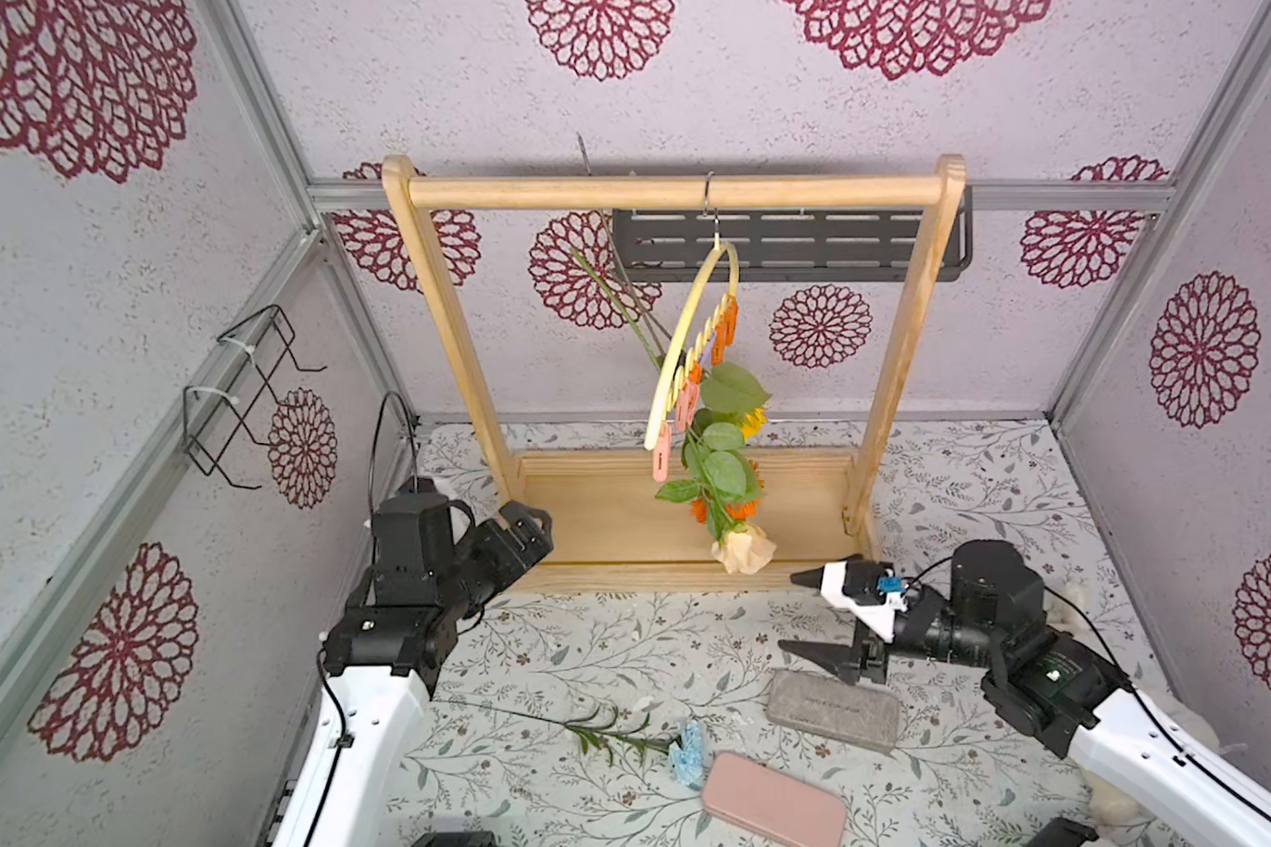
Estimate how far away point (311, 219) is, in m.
0.956
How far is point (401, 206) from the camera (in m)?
0.644
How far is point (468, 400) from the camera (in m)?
0.842
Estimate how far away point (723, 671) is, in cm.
93.4
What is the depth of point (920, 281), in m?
0.714
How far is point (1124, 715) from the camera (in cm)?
51.5
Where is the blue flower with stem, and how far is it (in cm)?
(687, 742), 82.2 cm
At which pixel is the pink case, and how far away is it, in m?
(782, 808), 0.807 m
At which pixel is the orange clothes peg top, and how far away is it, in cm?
(730, 316), 95.8 cm
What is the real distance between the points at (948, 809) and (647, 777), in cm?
36.5
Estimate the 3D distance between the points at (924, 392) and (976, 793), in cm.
69.2
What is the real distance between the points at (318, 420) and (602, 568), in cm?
47.5
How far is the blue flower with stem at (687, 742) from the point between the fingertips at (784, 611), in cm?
25.2
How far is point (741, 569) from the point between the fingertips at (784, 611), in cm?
14.7
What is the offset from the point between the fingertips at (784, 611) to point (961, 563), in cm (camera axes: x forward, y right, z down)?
-11.8, 13.1, -6.0
